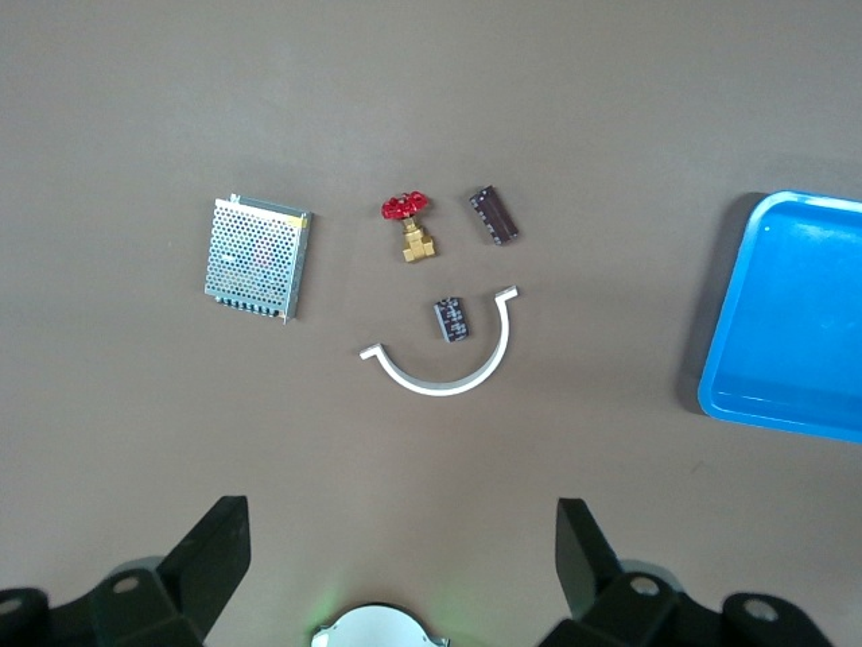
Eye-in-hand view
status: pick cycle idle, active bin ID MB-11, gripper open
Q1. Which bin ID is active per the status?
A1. The active bin ID is MB-11.

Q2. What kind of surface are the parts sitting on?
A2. plain grey-brown flat surface

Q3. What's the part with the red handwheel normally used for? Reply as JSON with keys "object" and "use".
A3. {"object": "valve", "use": "opening, closing or throttling fluid flow in a pipe"}

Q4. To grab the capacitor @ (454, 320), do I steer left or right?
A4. right

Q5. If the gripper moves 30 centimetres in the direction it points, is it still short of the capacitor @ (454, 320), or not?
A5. yes

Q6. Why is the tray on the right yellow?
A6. The tray on the right is blue, not yellow.

